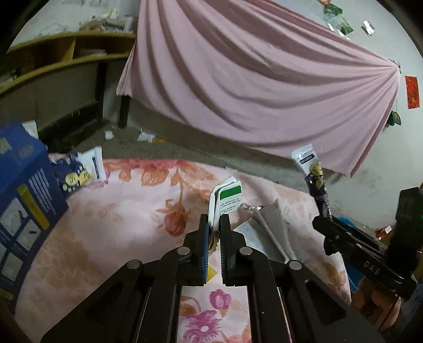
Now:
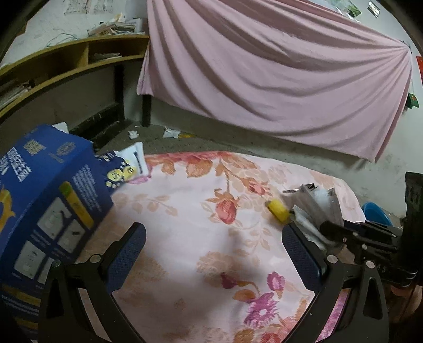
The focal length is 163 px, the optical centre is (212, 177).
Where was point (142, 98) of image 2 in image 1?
[121, 99]
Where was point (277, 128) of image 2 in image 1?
[251, 139]
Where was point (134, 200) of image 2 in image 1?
[86, 206]
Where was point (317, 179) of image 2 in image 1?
[281, 193]
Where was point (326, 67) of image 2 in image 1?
[308, 81]
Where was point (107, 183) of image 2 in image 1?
[64, 187]
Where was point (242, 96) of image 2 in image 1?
[219, 104]
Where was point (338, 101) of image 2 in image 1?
[317, 116]
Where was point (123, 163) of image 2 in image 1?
[80, 167]
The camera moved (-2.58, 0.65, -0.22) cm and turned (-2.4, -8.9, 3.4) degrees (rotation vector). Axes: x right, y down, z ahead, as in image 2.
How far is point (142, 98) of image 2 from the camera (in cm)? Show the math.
In image 1: (121, 99)
Lens distortion: too large to triangulate
Depth by eye ~ 100.3 cm
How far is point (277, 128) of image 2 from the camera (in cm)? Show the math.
In image 1: (251, 139)
Lens distortion: too large to triangulate
Depth by eye ~ 88.2 cm
